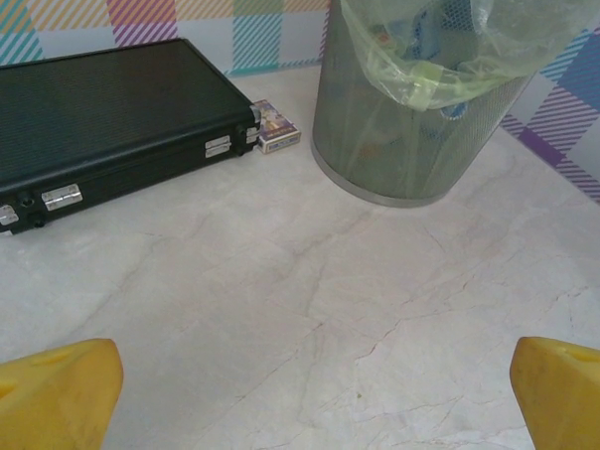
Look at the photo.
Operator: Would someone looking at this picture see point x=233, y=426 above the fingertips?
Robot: no
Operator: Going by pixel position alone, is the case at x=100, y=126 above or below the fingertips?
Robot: above
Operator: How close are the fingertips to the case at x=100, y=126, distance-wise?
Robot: 40.4 centimeters
